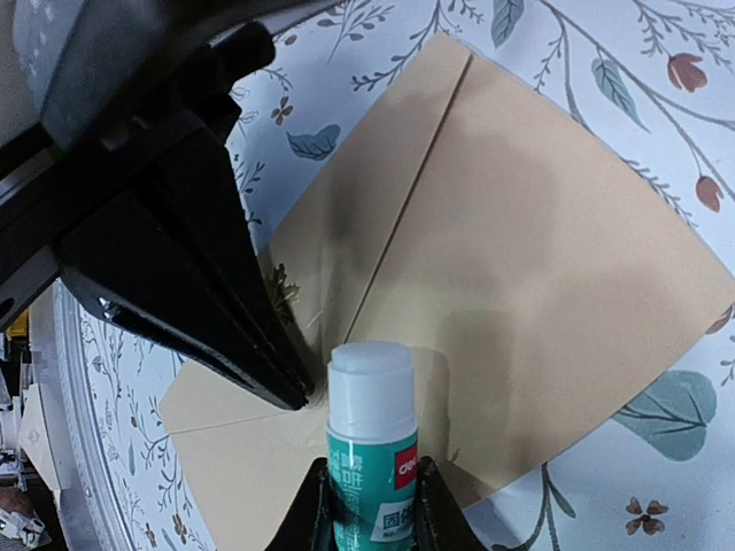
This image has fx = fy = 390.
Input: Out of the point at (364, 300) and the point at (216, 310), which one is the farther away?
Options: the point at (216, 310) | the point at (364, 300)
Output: the point at (364, 300)
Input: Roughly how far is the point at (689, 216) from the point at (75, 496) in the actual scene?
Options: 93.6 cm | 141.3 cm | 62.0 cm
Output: 62.0 cm
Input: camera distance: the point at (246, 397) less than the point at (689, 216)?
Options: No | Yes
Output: No
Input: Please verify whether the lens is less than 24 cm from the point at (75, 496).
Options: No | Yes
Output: No
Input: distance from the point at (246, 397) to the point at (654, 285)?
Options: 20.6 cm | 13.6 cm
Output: 13.6 cm
